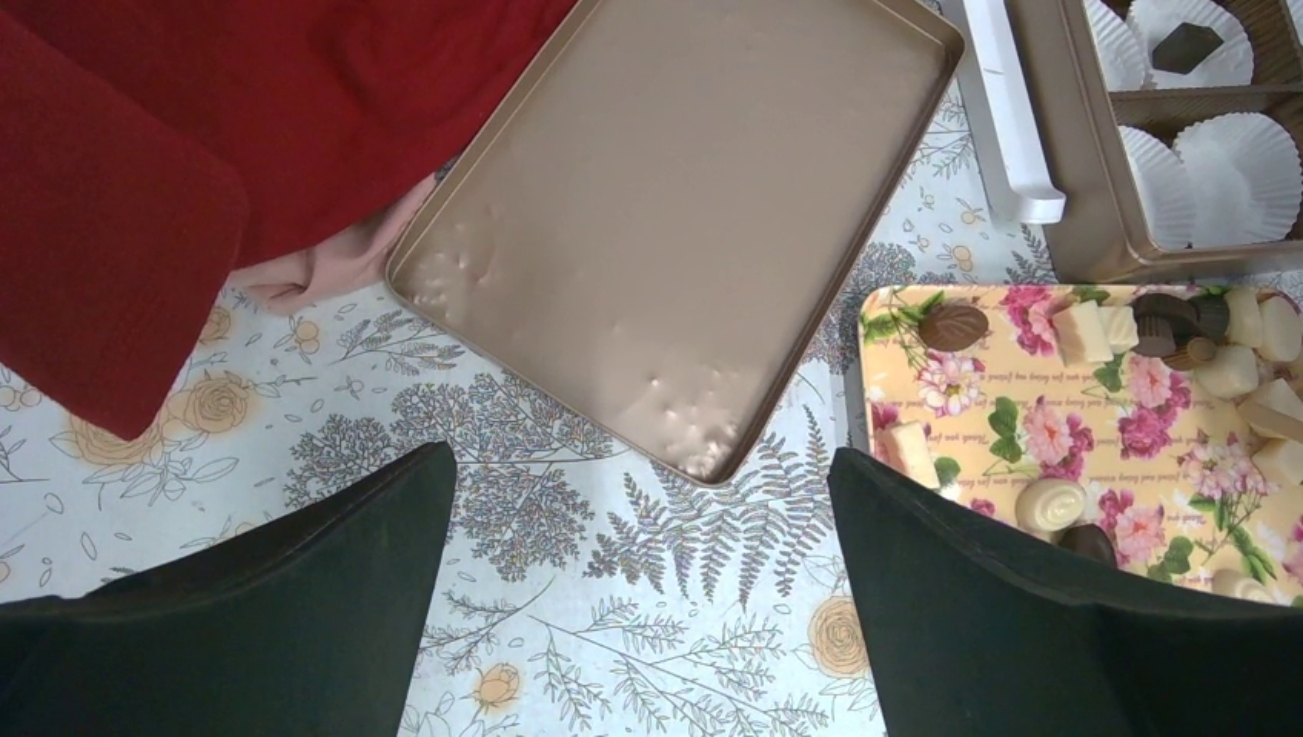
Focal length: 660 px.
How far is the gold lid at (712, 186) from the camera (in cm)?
36.3
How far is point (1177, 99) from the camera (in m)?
0.39
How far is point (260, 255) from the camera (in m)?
0.27
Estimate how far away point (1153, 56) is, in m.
0.43
